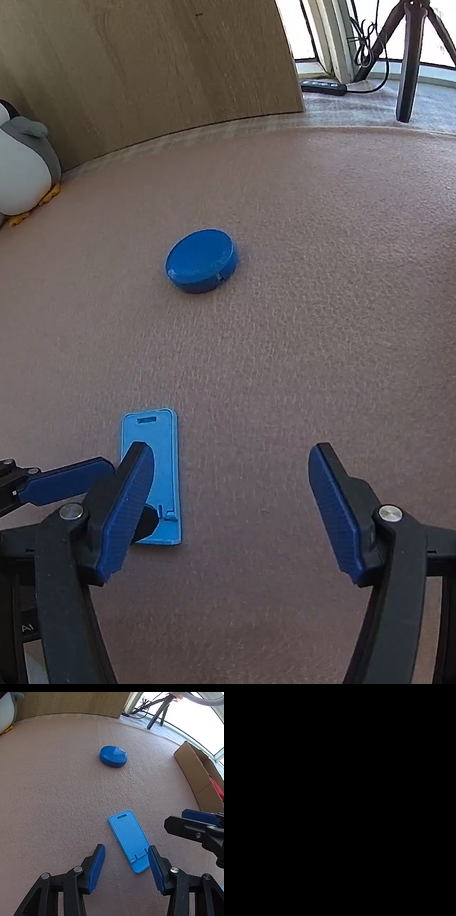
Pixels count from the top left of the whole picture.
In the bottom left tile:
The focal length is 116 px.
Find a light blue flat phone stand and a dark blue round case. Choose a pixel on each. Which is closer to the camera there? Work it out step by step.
Light blue flat phone stand: pixel (129, 839), depth ~ 14.0 cm
Dark blue round case: pixel (113, 756), depth ~ 17.2 cm
Comparison: 14.0 < 17.2
Closer: light blue flat phone stand
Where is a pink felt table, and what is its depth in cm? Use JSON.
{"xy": [41, 801], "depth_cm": 11.6}
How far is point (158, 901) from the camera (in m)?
0.125
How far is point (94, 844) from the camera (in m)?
0.126
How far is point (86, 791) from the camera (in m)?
0.146
